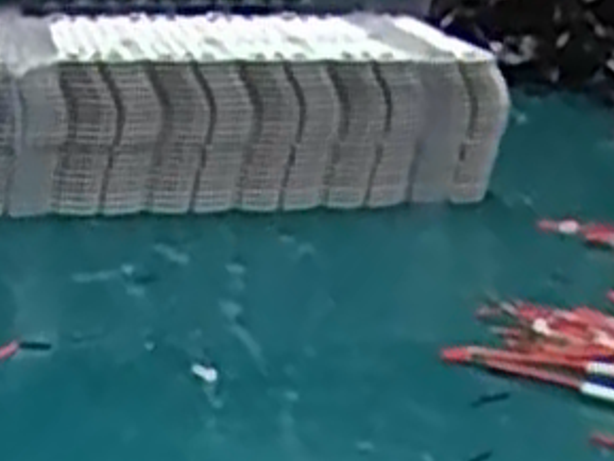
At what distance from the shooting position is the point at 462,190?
785 mm

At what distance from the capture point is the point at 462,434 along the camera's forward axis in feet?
1.66

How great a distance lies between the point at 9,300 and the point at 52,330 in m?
0.05

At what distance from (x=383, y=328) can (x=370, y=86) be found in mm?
196

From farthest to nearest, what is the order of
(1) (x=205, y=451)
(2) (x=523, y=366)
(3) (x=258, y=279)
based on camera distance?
(3) (x=258, y=279)
(2) (x=523, y=366)
(1) (x=205, y=451)

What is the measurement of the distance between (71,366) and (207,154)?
0.23m

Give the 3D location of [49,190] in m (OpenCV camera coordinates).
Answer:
(-0.135, -0.021, 0.747)

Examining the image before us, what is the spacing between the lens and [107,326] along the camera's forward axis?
1.950 feet

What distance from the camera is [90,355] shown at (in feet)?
1.85

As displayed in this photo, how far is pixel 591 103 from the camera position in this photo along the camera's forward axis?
104.2 cm

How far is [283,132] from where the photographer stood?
2.521ft

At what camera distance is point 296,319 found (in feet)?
1.98

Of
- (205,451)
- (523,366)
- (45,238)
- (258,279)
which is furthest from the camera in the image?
(45,238)

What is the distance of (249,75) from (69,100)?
0.10m

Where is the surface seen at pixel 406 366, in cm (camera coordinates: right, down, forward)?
(4.0, 5.5, 57.0)

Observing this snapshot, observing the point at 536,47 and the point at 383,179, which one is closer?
the point at 383,179

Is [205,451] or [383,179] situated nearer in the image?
[205,451]

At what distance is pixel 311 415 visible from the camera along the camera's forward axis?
1.671 feet

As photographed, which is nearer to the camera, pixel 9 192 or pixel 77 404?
pixel 77 404

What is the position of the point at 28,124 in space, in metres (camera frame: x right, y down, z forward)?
(-0.143, -0.055, 0.732)

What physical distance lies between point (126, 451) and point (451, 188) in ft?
1.14

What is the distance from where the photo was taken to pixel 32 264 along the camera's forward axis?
2.222ft

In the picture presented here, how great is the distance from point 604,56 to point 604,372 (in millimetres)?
519
